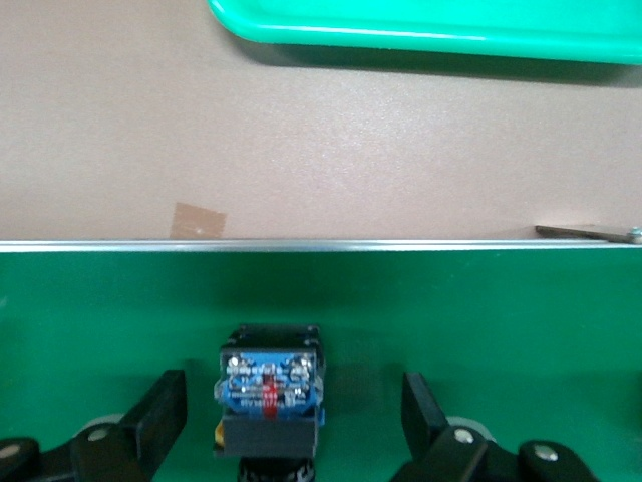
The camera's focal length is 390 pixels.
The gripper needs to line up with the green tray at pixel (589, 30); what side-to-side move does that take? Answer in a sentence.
The horizontal offset in the image from the tool tip to the green tray at pixel (589, 30) is 5.9 inches right.
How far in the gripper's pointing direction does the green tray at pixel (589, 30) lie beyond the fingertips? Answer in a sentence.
The forward offset of the green tray at pixel (589, 30) from the gripper's fingertips along the approach axis is 2.1 inches.
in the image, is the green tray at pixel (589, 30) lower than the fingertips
No.
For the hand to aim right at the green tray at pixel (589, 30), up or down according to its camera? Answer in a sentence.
Seen from the hand camera, aiming at the green tray at pixel (589, 30) calls for a shift up.
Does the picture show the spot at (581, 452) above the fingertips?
No.
